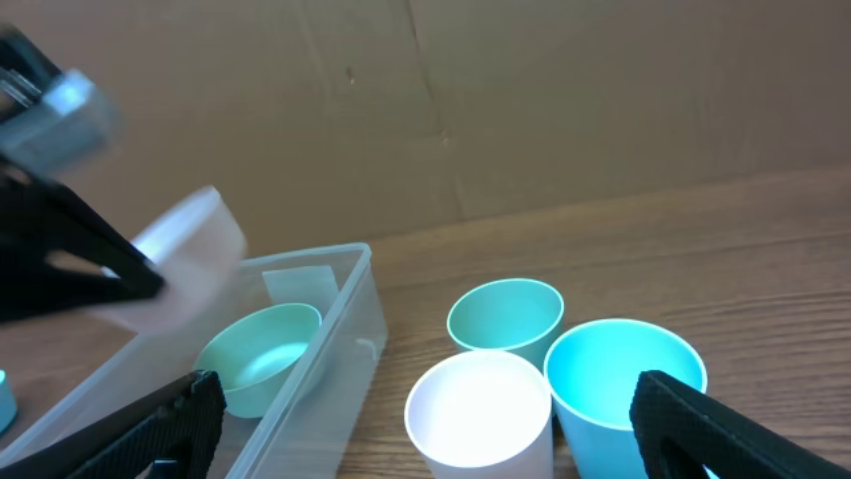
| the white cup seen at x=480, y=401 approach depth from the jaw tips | 106 millimeters |
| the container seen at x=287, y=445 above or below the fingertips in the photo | below |
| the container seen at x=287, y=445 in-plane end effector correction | 78 millimeters to the left and 142 millimeters down |
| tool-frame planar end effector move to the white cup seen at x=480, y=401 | 32 millimeters to the right and 109 millimeters down |
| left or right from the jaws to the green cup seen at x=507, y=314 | right |
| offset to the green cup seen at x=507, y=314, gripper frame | 63 millimeters to the right, 117 millimeters down and 201 millimeters forward |
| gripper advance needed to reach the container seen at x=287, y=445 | 104 millimeters |
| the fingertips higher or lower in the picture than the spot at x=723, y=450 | higher |
